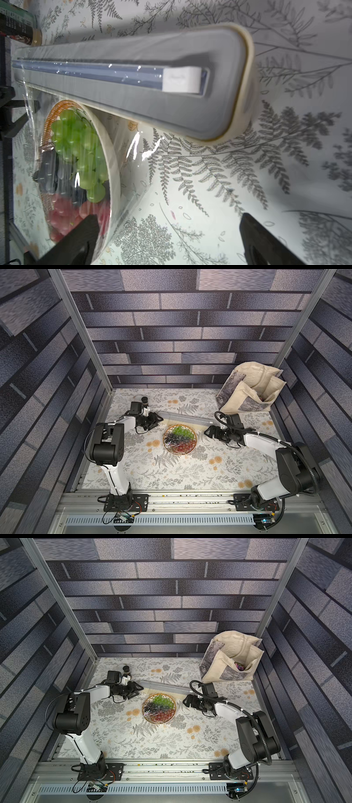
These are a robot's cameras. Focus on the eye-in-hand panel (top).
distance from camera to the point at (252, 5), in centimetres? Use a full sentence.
The point at (252, 5) is at a depth of 12 cm.
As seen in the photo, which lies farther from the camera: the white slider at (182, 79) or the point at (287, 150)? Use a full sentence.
Depth comparison of the white slider at (182, 79) and the point at (287, 150): the farther is the point at (287, 150).
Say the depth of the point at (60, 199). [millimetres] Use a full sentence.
The camera is separated from the point at (60, 199) by 184 mm.
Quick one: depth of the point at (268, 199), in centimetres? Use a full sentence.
From the lens, the point at (268, 199) is about 12 cm away.
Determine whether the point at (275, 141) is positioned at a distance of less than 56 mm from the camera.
nope
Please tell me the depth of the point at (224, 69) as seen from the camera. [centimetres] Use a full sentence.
The camera sees the point at (224, 69) at a depth of 7 cm.
